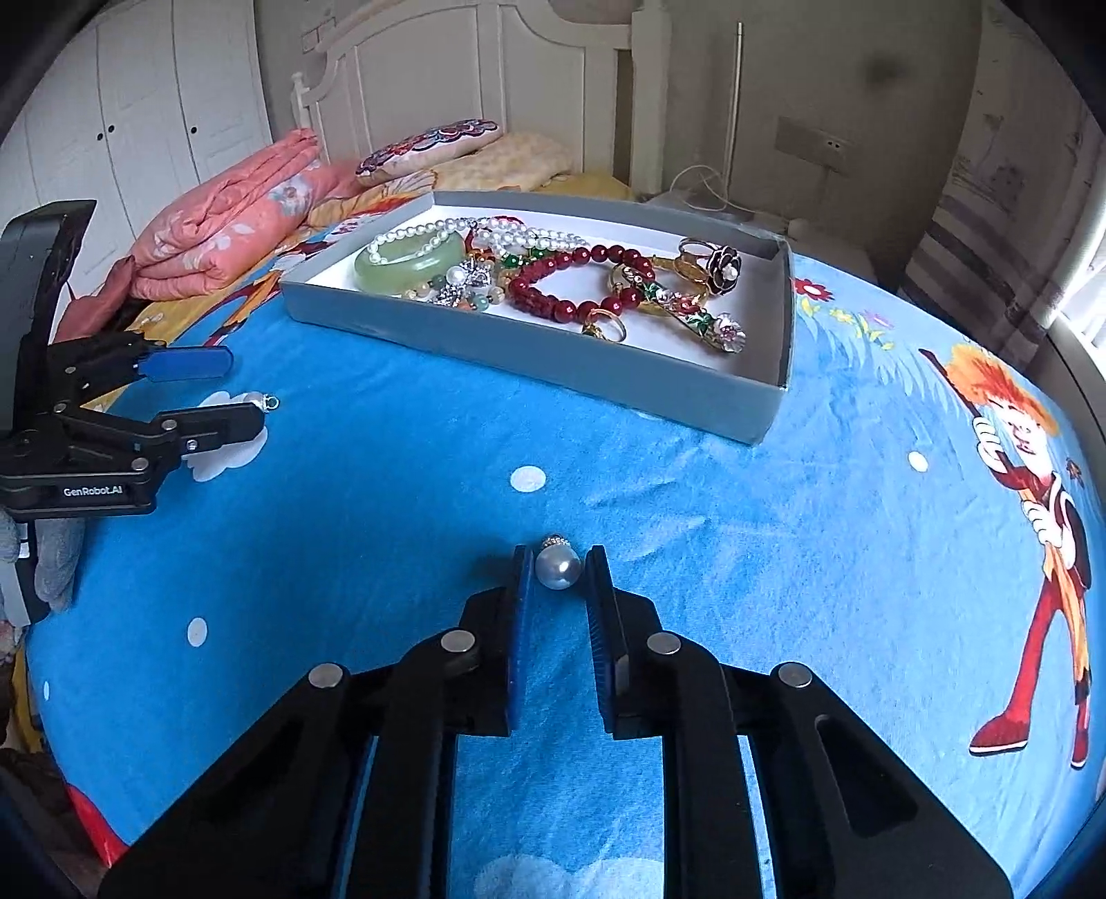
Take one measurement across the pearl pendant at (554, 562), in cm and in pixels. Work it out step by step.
Real size ≈ 1.5 cm
Opposite edges: (542, 544), (570, 586)
Size in the image = √((570 − 542)² + (586 − 544)²) = 50 px
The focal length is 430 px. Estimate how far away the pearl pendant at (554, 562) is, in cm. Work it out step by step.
Depth = focal length × real size / size in the image = 430 × 1.5 / 50 = 12.9 cm
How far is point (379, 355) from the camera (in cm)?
20.5
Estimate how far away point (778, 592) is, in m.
0.121
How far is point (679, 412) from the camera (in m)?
0.162
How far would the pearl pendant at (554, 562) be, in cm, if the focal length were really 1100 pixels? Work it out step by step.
Depth = focal length × real size / size in the image = 1100 × 1.5 / 50 = 33.0 cm
